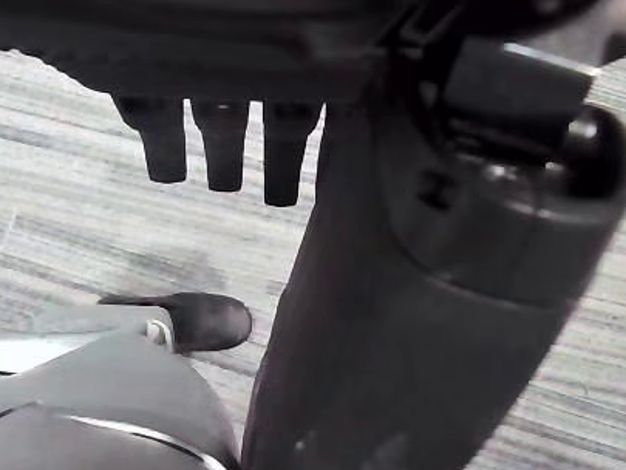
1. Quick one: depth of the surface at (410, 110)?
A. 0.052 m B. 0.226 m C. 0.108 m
A
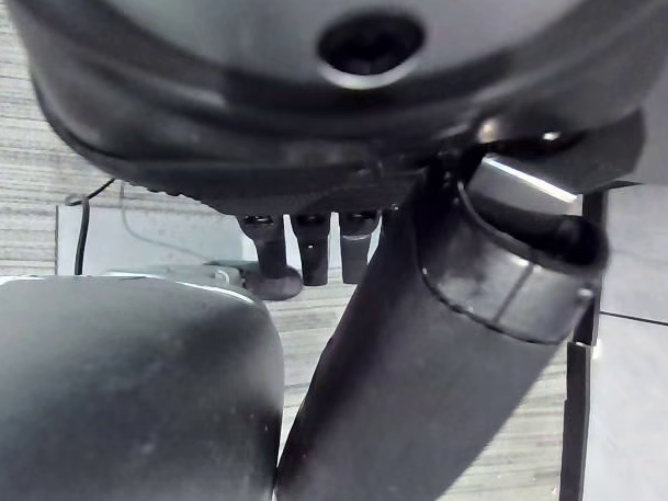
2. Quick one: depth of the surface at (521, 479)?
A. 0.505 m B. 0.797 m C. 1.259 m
B
